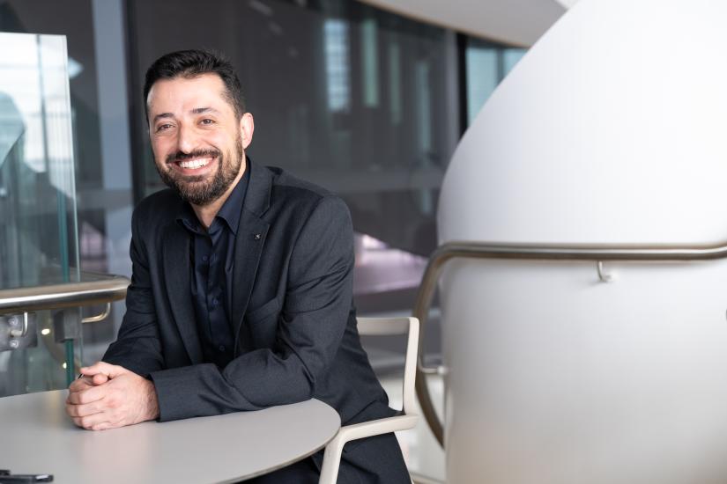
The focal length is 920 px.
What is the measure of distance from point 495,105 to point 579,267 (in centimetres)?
66

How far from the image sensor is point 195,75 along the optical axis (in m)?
1.99

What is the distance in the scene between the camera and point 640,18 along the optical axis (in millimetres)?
2963

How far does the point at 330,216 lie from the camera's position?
203 centimetres

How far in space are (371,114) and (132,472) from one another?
531cm

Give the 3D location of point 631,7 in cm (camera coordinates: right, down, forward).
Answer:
(87, -77, 299)

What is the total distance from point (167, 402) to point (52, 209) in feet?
4.73

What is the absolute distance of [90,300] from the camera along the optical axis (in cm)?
273

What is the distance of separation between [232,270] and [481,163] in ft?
5.06

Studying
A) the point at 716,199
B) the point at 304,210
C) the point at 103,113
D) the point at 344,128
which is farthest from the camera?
the point at 344,128

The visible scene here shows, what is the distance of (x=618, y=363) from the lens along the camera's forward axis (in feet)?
10.1

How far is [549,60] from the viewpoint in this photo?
314 cm

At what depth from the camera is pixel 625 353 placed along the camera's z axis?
120 inches

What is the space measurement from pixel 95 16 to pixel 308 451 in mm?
4373

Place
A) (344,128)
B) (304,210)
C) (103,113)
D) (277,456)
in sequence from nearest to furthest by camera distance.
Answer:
(277,456)
(304,210)
(103,113)
(344,128)

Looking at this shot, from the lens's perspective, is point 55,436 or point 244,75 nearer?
point 55,436

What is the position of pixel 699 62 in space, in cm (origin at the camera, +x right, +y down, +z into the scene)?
(105, -57, 287)

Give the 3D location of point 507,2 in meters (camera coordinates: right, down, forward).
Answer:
(0.90, -1.51, 5.75)

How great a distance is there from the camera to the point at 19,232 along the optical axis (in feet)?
9.28

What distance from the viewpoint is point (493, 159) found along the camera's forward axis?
3.28 meters

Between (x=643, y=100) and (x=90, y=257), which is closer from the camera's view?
(x=643, y=100)

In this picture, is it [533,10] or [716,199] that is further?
[533,10]

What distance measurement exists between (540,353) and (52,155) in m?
1.77
